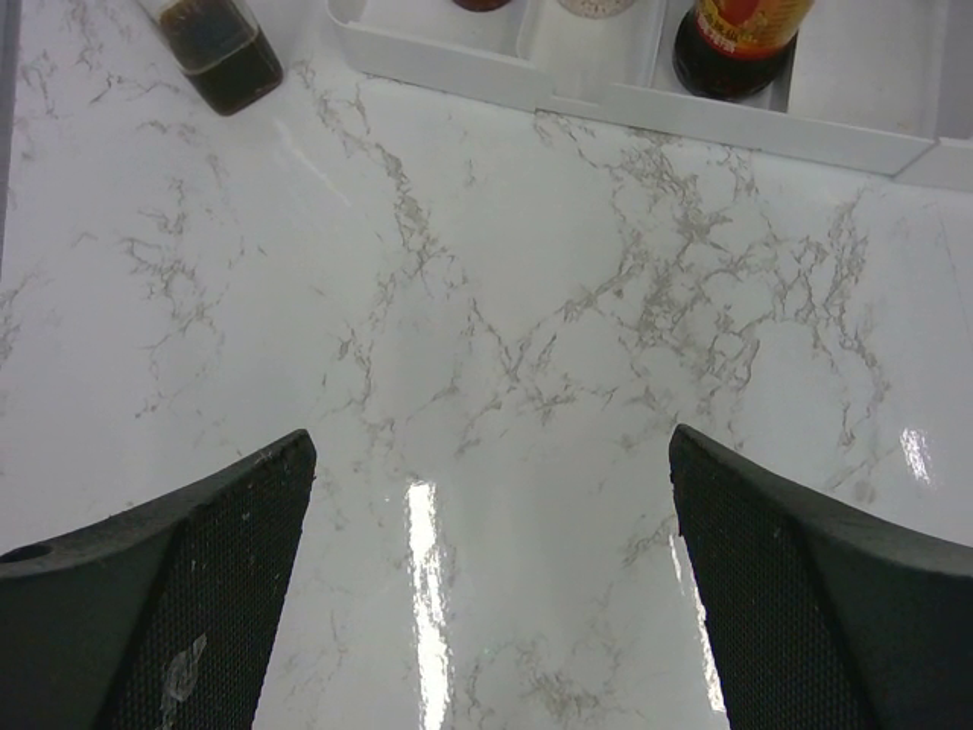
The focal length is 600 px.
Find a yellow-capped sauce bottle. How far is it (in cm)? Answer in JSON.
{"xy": [735, 44], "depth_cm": 32.3}
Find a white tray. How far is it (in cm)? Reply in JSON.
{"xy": [873, 98], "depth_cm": 36.9}
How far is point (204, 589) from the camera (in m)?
0.096
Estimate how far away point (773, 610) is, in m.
0.093
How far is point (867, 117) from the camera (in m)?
0.367
